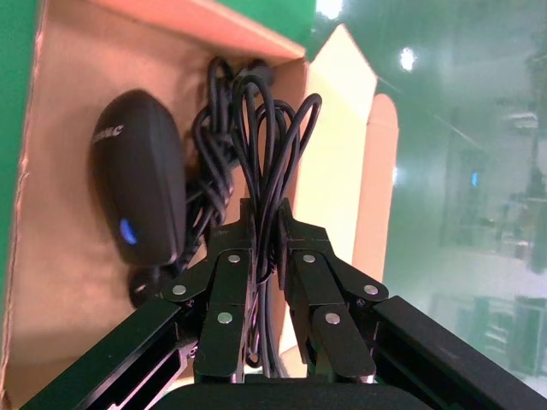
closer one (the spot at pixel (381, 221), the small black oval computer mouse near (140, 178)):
the small black oval computer mouse near (140, 178)
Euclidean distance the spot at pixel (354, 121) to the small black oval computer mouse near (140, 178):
0.244 m
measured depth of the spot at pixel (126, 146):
0.198 m
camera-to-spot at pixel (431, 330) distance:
0.092 m
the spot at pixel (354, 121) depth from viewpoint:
0.380 m
